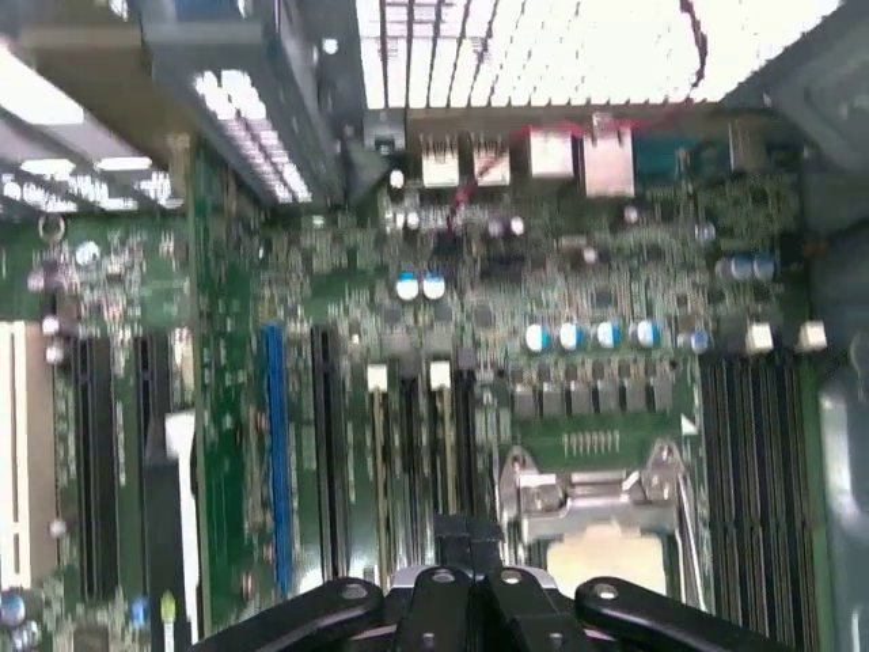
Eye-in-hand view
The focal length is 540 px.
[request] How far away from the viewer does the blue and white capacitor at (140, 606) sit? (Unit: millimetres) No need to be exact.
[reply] 175 millimetres
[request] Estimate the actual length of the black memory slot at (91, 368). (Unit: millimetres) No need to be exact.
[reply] 88 millimetres
